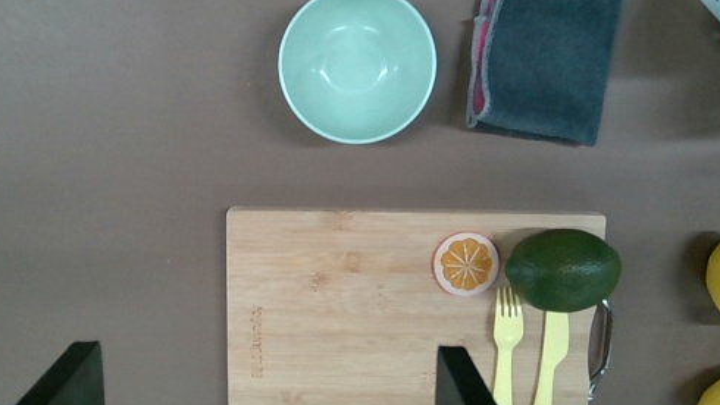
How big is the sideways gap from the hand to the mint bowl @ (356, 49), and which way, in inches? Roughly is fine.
right 2

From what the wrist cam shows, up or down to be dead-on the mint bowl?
up

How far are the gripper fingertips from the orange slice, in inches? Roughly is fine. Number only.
14

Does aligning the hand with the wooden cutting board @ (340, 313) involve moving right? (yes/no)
yes

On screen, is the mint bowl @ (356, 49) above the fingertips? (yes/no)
yes

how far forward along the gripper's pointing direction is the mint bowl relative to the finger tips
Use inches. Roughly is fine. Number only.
12

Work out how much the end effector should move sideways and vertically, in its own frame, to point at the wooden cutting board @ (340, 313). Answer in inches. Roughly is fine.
right 2 / down 5

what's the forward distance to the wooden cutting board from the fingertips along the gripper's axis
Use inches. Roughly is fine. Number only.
13

